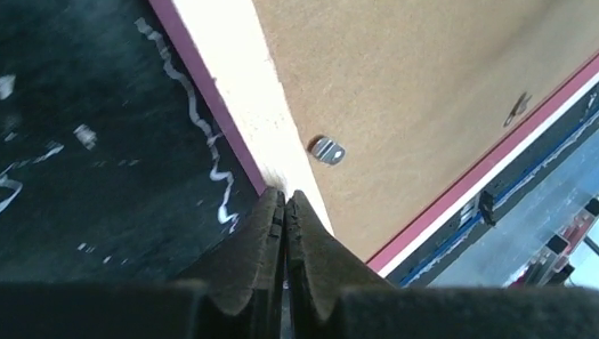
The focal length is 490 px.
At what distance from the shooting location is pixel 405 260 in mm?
369

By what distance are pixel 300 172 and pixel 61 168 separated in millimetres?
82

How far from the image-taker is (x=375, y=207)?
254 mm

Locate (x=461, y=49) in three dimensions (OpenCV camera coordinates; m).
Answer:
(0.069, -0.051, 0.208)

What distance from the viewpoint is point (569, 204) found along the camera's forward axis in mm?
732

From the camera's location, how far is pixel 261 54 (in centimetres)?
13.0

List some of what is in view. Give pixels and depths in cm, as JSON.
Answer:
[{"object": "small metal clip", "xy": [328, 150], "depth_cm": 18.7}]

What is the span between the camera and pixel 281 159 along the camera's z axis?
0.163 m

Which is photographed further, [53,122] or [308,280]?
[53,122]

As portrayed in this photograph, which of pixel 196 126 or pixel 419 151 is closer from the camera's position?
pixel 196 126

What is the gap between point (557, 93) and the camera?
1.108ft

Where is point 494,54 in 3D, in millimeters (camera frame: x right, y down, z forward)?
(93, -55, 232)

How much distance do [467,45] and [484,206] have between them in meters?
0.214

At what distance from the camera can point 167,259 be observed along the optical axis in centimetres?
17.3

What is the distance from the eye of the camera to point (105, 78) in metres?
0.111

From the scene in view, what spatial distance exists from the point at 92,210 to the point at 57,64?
0.156ft

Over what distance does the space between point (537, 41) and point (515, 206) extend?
260mm

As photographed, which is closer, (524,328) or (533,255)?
(524,328)
